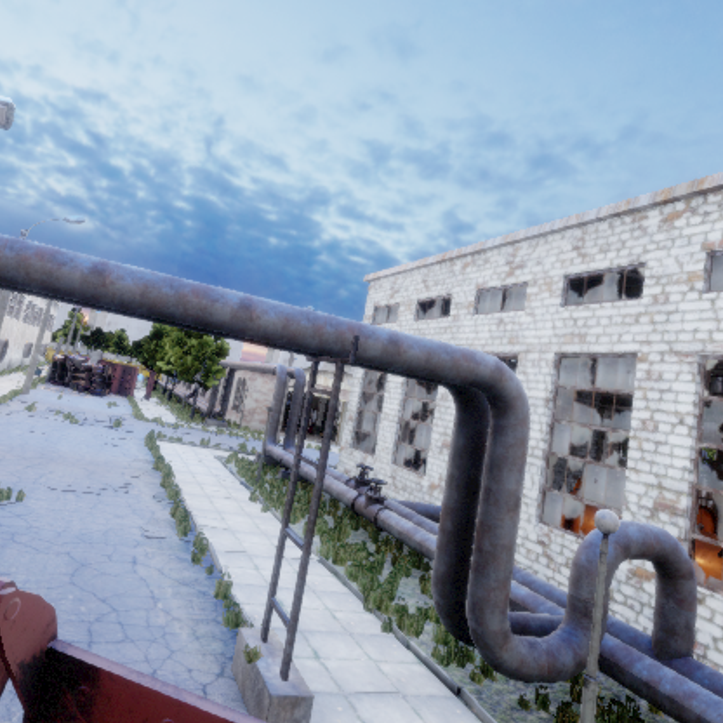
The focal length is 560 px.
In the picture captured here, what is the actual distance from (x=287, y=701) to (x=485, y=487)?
3987 millimetres

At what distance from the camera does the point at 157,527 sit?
14.8m

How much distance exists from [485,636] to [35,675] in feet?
24.1

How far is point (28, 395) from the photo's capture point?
38.5 metres

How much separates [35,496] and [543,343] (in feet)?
52.4

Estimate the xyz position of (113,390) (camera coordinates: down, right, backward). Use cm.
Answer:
(288, -2586, -5574)

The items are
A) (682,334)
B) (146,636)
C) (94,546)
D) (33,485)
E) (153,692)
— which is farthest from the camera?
(33,485)

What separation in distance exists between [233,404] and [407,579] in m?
38.3

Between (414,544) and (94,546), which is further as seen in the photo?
(414,544)

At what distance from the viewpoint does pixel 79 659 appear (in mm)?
2716

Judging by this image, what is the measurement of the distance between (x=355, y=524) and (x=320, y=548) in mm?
4322

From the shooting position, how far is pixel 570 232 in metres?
18.7

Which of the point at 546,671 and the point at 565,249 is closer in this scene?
the point at 546,671

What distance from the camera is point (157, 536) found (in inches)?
552

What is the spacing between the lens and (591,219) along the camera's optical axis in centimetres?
1761

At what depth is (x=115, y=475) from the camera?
19.7 metres

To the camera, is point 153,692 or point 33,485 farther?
point 33,485

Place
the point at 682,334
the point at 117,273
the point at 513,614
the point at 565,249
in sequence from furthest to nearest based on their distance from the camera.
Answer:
the point at 565,249
the point at 682,334
the point at 513,614
the point at 117,273

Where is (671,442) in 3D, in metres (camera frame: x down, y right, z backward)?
(1.80, 7.29, -14.72)

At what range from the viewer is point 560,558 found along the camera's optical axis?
1711cm

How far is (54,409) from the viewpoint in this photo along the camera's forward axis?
3338 cm

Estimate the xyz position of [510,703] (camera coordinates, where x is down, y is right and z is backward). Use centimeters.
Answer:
(545, 231, -1019)

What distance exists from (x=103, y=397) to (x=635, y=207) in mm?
46965
